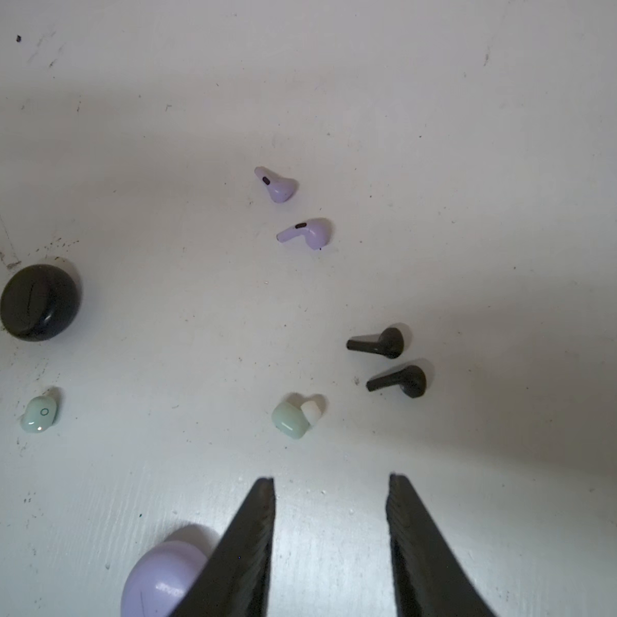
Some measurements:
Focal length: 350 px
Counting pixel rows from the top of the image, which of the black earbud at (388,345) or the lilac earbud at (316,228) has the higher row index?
The black earbud
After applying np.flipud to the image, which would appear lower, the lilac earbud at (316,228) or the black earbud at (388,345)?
The lilac earbud
